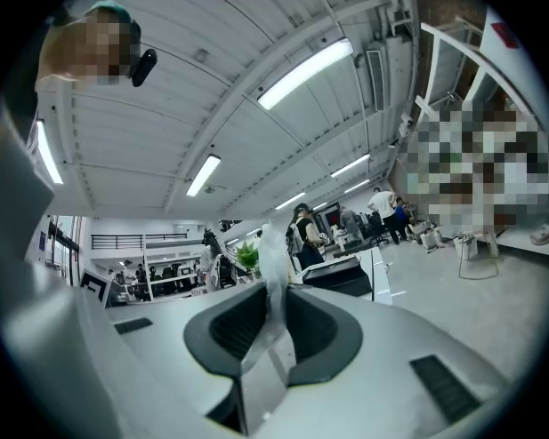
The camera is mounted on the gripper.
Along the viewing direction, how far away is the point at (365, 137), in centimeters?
Approximately 287.3cm.
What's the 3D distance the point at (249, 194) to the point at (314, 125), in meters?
Close to 2.548m.
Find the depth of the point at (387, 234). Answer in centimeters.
The point at (387, 234) sits about 477.3cm away.
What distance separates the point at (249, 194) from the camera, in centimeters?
The point at (249, 194) sits about 395.6cm away.
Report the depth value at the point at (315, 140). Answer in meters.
Close to 2.640m.
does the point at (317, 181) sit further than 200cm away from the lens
yep
